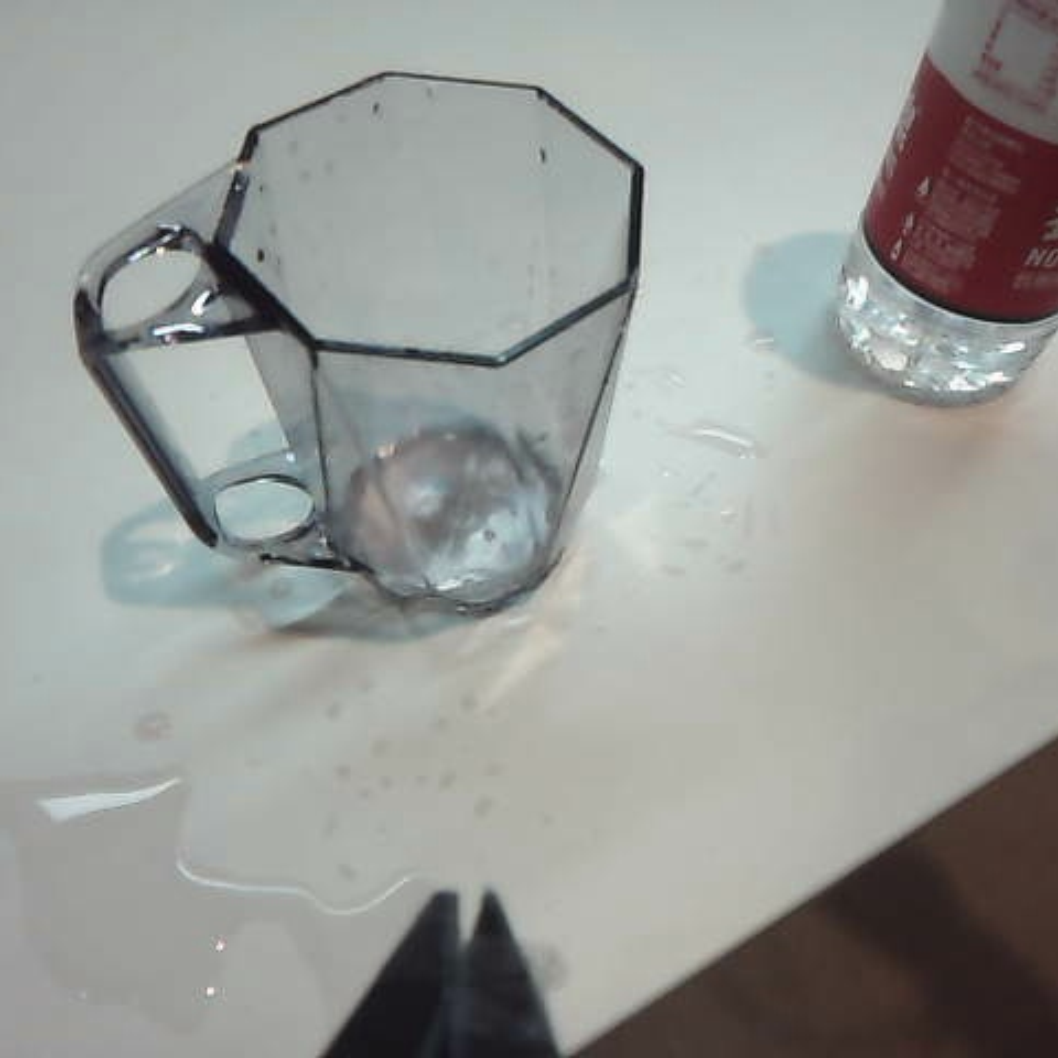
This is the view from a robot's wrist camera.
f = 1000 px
1. Sweeping your gaze from the left side of the picture, which of the mug or the bottle at (1045, 109) would you notice later?
the bottle
2. Which side of the bottle at (1045, 109), right or left as the camera sees it, would you poke so that it slides closer to the mug?
right
